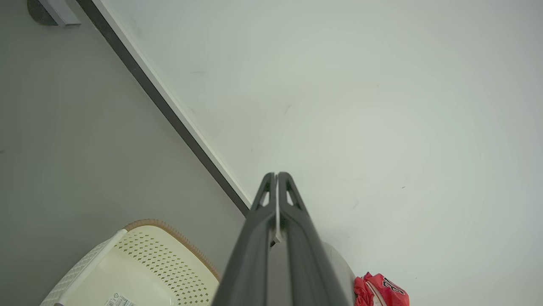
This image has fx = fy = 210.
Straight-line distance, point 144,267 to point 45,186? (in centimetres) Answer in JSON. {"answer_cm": 25.0}
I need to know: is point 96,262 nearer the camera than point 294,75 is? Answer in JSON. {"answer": true}
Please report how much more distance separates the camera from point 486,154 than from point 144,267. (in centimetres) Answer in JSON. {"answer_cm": 12.9}
